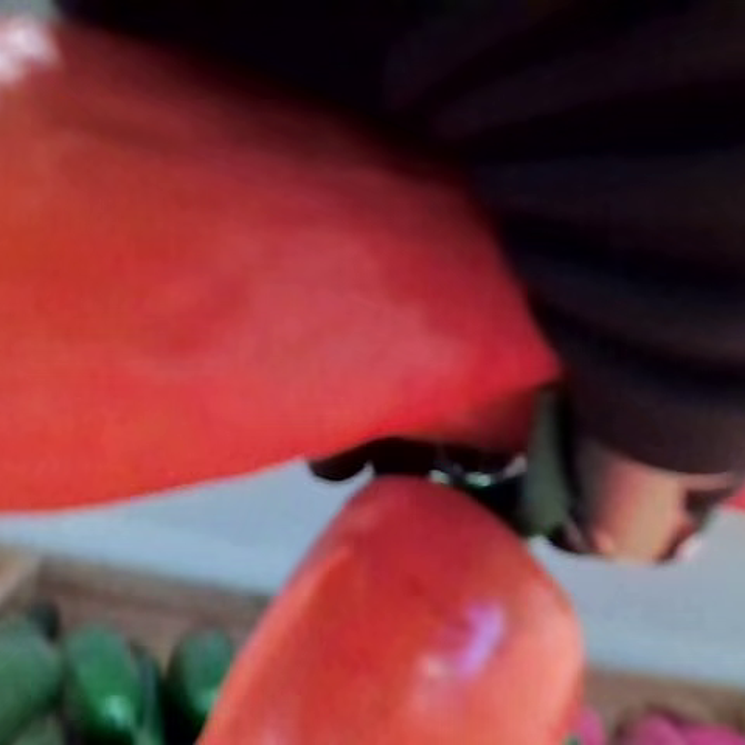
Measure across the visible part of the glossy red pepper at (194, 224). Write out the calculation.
Actual span ≈ 5.9 cm
Opposite edges: (194, 75), (194, 483)
Span in pixels = 483 - 75 = 408 px
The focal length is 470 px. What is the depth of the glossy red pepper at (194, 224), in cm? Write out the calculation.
Distance from the camera = focal length * actual span / span in pixels = 470 * 5.9 / 408 = 6.8 cm
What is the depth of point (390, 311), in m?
0.07
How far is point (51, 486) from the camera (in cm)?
7.1
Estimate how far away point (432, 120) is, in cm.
7.3
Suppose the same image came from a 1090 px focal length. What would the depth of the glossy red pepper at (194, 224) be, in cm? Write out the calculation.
Distance from the camera = focal length * actual span / span in pixels = 1090 * 5.9 / 408 = 15.8 cm
